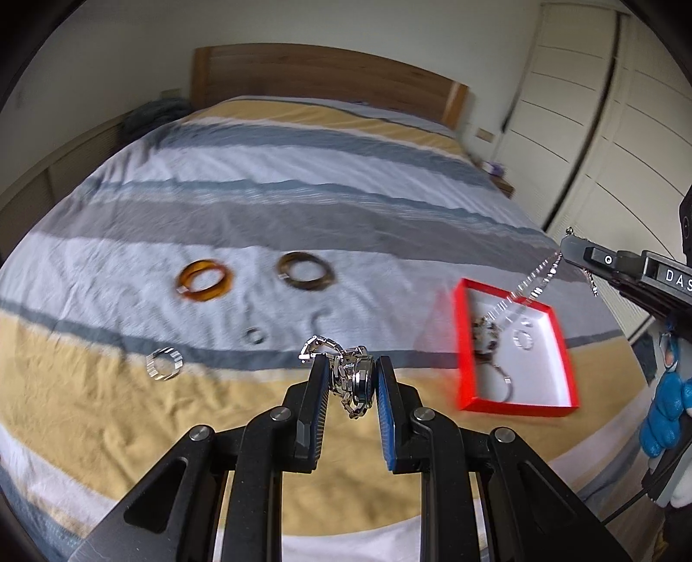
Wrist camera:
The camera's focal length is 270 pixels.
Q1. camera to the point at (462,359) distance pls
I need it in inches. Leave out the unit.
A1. 12.3

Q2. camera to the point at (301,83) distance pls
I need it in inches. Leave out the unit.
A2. 49.2

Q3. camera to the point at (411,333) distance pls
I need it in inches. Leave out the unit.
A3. 13.4

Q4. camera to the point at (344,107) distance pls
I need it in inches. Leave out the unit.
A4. 46.9

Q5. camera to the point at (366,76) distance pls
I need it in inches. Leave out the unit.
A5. 50.0

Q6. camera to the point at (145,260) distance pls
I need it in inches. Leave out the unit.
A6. 12.6

